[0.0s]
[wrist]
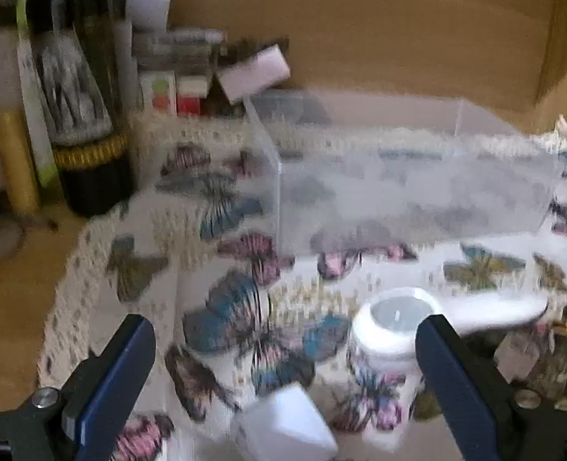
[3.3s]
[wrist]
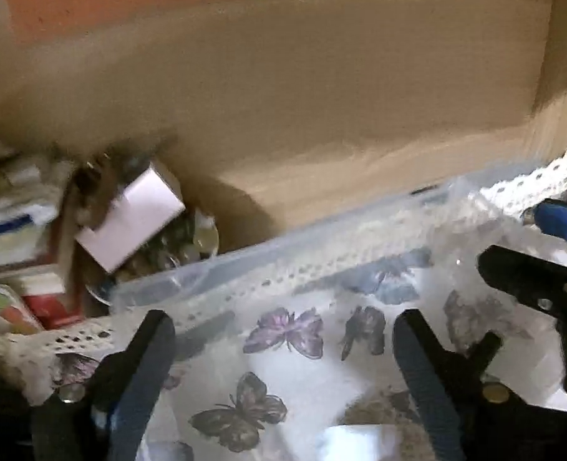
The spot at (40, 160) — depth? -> 8.9 inches
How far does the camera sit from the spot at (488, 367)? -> 9.0 inches
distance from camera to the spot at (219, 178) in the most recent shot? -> 12.8 inches
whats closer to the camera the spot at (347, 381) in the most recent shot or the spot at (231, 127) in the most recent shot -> The spot at (347, 381) in the most recent shot
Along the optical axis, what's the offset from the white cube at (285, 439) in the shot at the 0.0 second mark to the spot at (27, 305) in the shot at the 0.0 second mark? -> 3.5 inches
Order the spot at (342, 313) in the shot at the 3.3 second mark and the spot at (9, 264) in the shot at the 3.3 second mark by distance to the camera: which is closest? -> The spot at (9, 264) in the shot at the 3.3 second mark
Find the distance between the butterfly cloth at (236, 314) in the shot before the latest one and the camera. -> 8.5 inches
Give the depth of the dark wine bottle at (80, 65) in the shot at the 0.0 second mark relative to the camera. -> 9.1 inches
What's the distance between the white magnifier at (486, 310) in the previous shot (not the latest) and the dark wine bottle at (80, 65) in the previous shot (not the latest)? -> 12.3 inches
